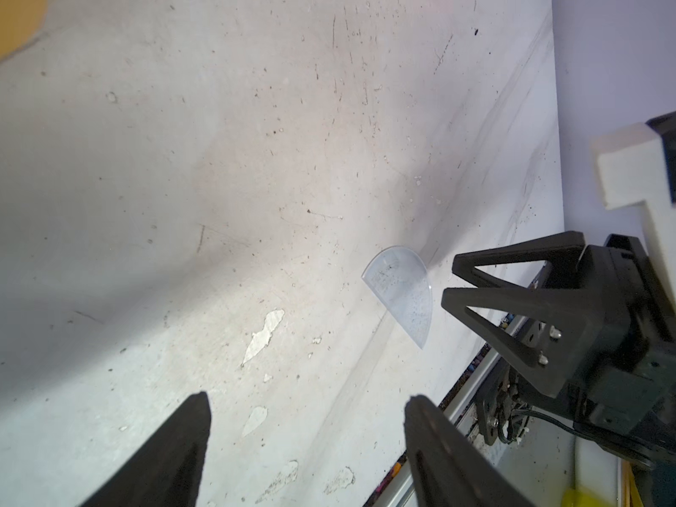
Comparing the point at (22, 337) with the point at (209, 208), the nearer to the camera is the point at (22, 337).
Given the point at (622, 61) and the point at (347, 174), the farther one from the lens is the point at (622, 61).
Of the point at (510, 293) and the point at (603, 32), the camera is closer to the point at (510, 293).
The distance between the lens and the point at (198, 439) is 83 mm.
